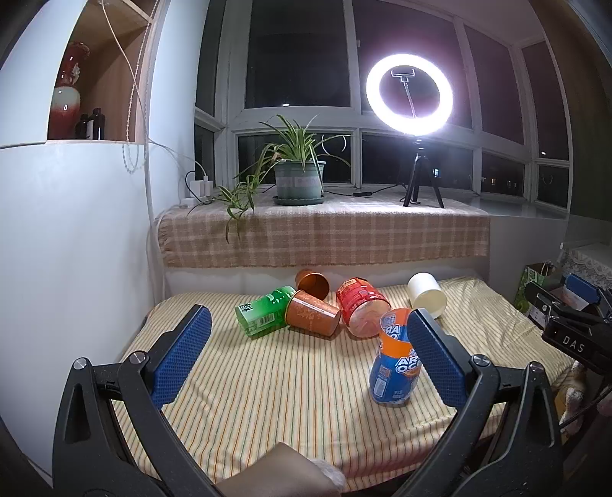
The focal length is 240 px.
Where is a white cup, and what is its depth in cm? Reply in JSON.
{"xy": [425, 294], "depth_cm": 40.0}
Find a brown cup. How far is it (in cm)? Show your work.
Position in the image: (309, 313)
Endpoints: (288, 303), (336, 328)
Size in pixels = sqrt((336 - 288)^2 + (328 - 303)^2) = 54 px
Physical size ≈ 9.1 cm
Depth = focal length * physical size / size in pixels = 240 * 9.1 / 54 = 40.4 cm
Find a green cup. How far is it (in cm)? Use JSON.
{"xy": [260, 316], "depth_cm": 38.2}
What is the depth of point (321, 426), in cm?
21.7
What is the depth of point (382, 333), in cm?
22.9
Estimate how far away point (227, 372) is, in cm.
30.1
